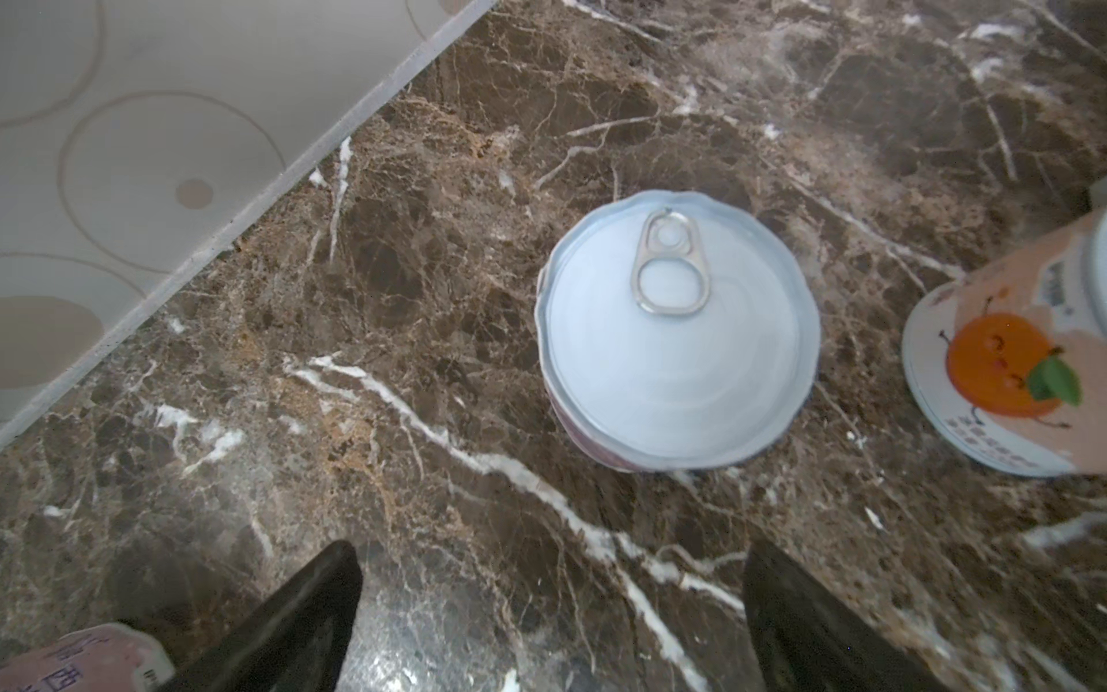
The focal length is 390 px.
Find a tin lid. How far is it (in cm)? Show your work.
Position in the image: (678, 313)
Endpoints: (539, 338), (818, 320)
Size in pixels = √((818 − 539)² + (338 − 320)²) = 280 px
Physical size ≈ 7.3 cm
Depth = focal length × physical size / size in pixels = 390 × 7.3 / 280 = 10.2 cm
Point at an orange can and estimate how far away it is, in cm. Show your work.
Position in the image: (1005, 335)
Endpoints: (1004, 257), (1004, 470)
Size in pixels = 470 − 257 = 213 px
Physical size ≈ 7.1 cm
Depth = focal length × physical size / size in pixels = 390 × 7.1 / 213 = 13.0 cm
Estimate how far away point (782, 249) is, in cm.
10.6
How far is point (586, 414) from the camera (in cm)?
10.2
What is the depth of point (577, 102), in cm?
20.5
